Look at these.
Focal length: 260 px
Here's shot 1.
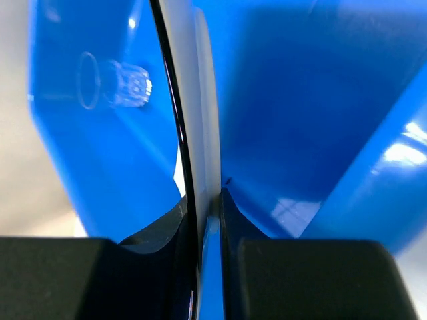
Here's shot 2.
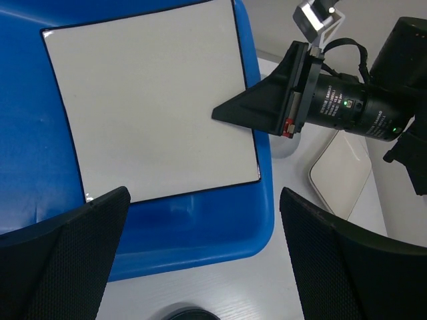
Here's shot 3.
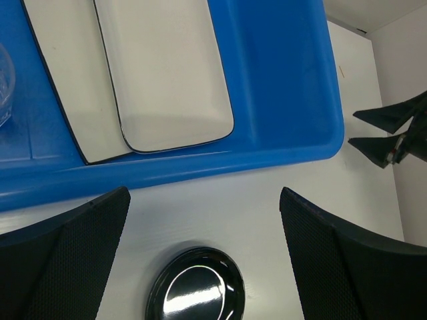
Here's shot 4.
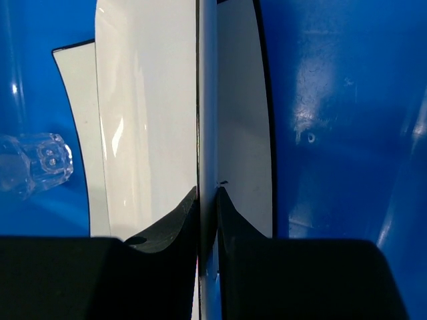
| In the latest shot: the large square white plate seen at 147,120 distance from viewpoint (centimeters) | 20 |
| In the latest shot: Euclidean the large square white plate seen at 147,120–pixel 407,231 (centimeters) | 20 |
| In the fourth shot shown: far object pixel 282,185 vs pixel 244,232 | pixel 282,185 |
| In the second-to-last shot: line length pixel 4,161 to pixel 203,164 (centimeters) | 21 |
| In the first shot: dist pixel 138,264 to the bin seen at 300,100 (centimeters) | 22 |
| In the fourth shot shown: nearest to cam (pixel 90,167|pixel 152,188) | pixel 152,188 |
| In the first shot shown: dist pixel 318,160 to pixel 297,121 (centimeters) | 4 |
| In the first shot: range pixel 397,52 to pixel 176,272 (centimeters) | 21 |
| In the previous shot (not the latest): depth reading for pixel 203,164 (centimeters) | 23 |
